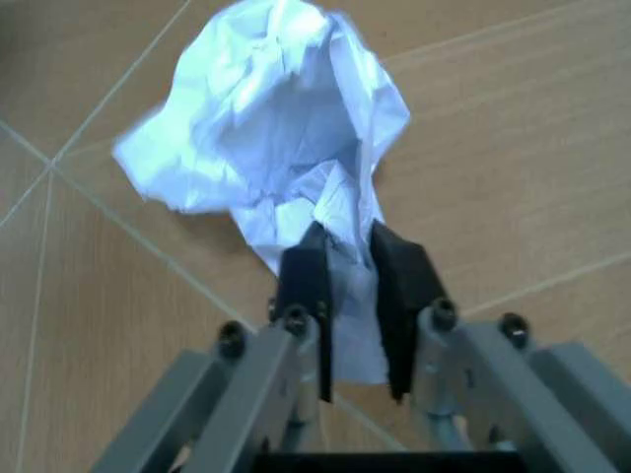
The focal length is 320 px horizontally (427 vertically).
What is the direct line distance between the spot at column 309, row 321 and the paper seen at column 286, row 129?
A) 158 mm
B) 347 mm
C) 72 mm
C
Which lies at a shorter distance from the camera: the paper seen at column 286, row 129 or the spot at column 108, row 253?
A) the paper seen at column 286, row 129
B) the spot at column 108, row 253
A
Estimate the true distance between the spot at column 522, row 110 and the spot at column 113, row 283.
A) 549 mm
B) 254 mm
B
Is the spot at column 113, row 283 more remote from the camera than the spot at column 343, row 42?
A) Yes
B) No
A
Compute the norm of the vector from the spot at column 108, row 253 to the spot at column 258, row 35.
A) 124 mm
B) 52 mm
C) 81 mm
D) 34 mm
A
